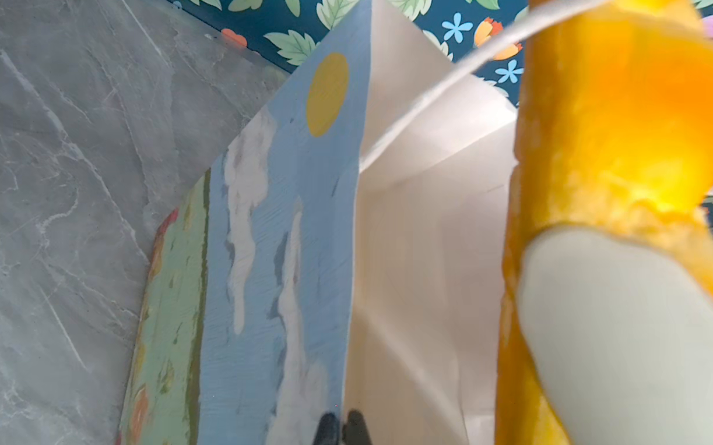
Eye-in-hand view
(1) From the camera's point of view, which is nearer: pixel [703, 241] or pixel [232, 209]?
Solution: pixel [703, 241]
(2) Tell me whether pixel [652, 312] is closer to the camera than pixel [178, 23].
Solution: yes
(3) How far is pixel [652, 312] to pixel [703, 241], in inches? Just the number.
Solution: 0.7
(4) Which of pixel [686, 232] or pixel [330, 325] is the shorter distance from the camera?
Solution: pixel [686, 232]
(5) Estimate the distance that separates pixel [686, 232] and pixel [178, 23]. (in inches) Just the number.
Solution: 18.7
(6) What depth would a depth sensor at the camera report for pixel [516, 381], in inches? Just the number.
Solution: 3.2
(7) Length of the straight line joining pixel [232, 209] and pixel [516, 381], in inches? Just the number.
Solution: 5.2
